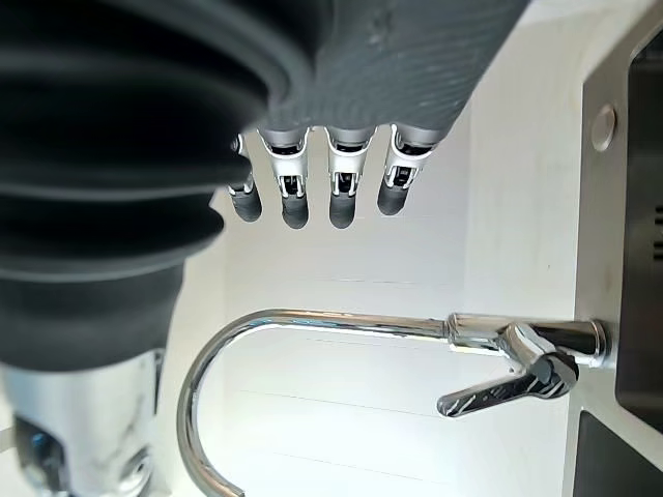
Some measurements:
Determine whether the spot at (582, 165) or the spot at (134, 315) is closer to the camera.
The spot at (134, 315).
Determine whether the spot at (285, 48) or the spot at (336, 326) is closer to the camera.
The spot at (285, 48).
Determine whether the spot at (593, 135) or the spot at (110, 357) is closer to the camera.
The spot at (110, 357).
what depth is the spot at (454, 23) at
~67 millimetres.
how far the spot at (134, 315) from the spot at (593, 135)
~391 millimetres.
